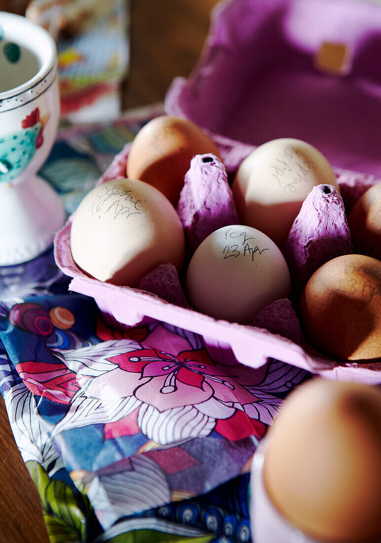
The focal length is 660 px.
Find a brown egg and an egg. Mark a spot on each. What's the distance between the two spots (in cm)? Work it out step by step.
Brown egg: at (167, 153), depth: about 29.5 cm
Egg: at (125, 232), depth: about 26.0 cm
Gap in the image plane: about 4.0 cm
Depth gap = 29.5 - 26.0 = 3.5 cm
Straight-line distance = sqrt(gap in the image plane^2 + depth gap^2) = sqrt(4.0^2 + 3.5^2) = 5.3 cm
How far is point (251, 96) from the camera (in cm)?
43.2
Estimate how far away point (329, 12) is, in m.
0.44
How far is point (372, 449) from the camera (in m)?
0.19
